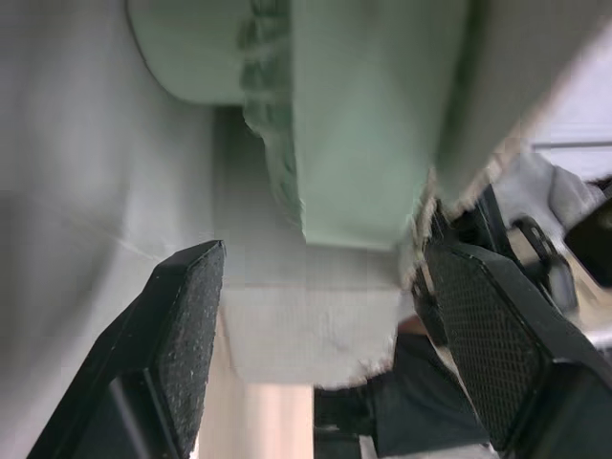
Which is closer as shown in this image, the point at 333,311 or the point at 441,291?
the point at 441,291

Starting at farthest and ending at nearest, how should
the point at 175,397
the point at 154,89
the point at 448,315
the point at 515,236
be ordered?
the point at 515,236 → the point at 154,89 → the point at 448,315 → the point at 175,397

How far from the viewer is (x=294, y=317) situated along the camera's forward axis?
0.178m

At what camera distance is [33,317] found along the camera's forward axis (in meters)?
0.075

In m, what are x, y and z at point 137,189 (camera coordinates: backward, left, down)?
(-0.111, 0.050, -0.011)

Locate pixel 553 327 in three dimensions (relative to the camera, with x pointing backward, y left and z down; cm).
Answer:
(-6.2, -4.0, 1.6)

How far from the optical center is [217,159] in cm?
17.6

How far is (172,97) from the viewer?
5.15 inches

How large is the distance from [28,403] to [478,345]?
0.090 metres

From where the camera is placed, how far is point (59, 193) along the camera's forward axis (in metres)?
0.082

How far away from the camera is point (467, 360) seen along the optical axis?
0.081 meters

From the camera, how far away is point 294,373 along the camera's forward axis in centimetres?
19.7

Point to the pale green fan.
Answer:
(373, 116)

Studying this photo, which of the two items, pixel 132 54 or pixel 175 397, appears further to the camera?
pixel 132 54

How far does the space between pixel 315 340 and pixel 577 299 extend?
0.112 m

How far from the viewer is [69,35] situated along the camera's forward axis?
8.5cm

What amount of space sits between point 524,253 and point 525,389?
0.102 m

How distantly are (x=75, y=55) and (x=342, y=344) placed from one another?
0.152m
